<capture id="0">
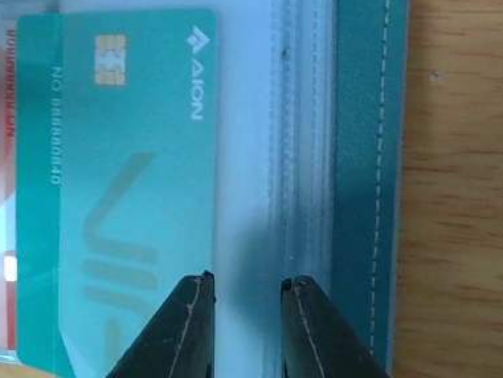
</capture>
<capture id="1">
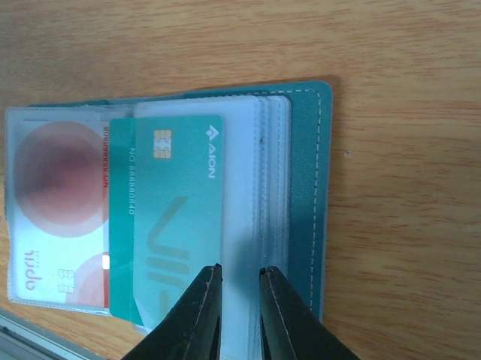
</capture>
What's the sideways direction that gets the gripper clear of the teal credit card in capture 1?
right
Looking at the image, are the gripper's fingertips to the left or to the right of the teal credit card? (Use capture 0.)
right
